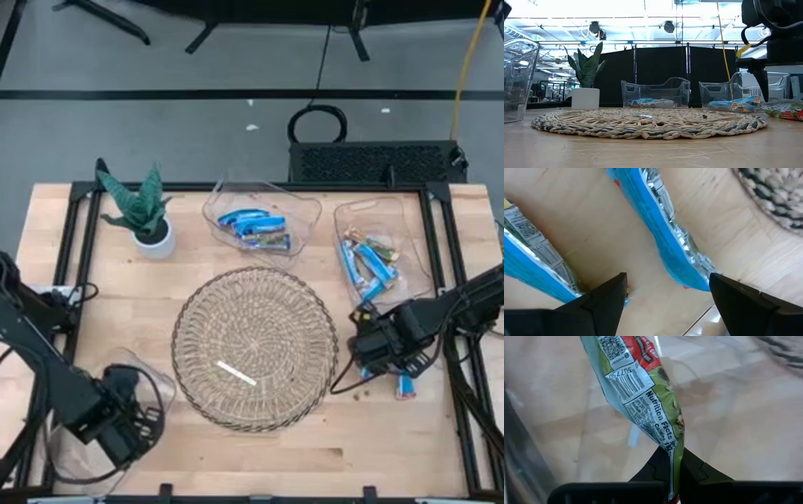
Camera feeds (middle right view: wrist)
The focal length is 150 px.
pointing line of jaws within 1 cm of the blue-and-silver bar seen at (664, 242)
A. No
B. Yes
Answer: A. No
